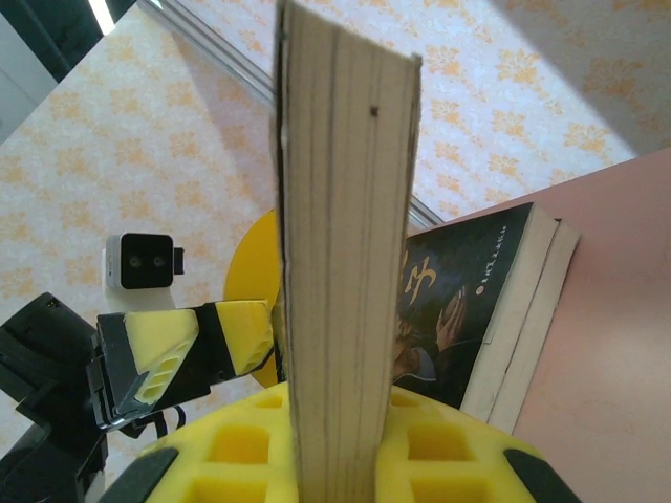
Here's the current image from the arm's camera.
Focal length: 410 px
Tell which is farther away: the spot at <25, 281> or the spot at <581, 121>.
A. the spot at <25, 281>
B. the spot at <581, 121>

A

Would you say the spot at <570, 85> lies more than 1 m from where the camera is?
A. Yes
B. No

B

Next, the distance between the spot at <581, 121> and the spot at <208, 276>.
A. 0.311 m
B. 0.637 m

B

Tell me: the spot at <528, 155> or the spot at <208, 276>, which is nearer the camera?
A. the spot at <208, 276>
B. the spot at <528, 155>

B

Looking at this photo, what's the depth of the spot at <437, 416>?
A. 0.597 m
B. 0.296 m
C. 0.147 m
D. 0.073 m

D

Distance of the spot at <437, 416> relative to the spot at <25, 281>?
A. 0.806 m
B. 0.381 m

A

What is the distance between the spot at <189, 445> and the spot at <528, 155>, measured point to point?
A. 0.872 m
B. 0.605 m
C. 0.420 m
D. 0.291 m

B

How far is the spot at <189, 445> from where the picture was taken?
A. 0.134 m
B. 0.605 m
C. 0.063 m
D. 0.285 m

C

